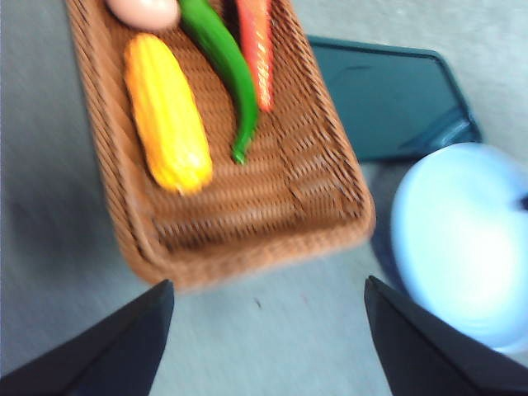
### up or down, tool frame, gripper line to the dark tray located at x=384, y=103, how far
18 mm up

### How should I move, left or right, to get my gripper in line with the dark tray located at x=384, y=103?
right

### To get my fingers lined up with the basket located at x=247, y=215, which way and how far do I move sideways?
21 mm to the left

### how far away is the dark tray located at x=384, y=103 from the camera in this shot
468 mm

### Would the hand remain short of the basket located at x=247, y=215 following a 280 mm forward move along its axis? (Y/N)
N

